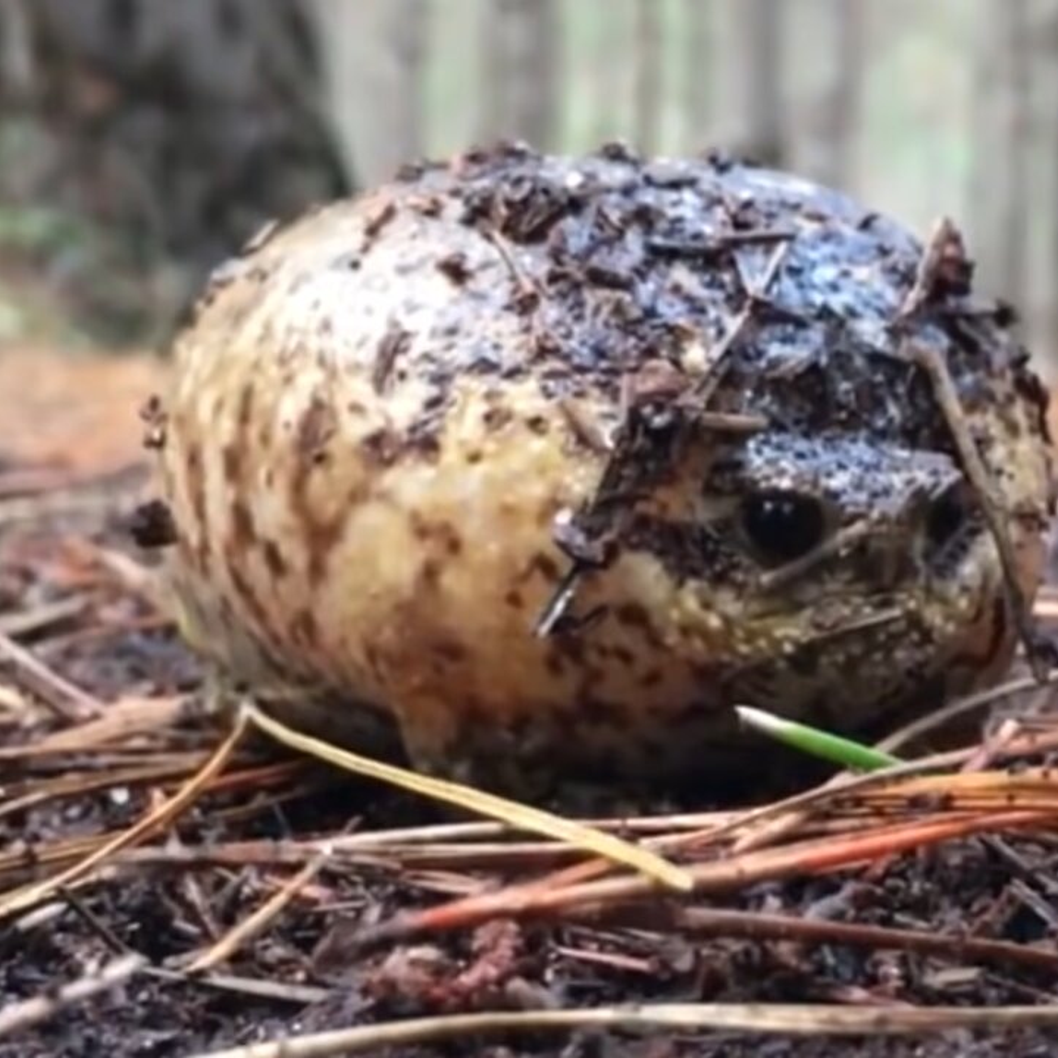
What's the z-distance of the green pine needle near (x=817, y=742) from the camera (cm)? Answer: 14.6 centimetres.
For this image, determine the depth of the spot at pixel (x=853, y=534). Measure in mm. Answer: 152 millimetres.
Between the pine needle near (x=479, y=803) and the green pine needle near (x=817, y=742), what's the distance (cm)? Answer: 1.6 centimetres.
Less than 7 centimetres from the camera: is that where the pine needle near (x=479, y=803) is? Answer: Nope.
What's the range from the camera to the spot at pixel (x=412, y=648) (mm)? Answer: 154 millimetres.
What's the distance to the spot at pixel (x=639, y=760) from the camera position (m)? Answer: 0.154 metres.
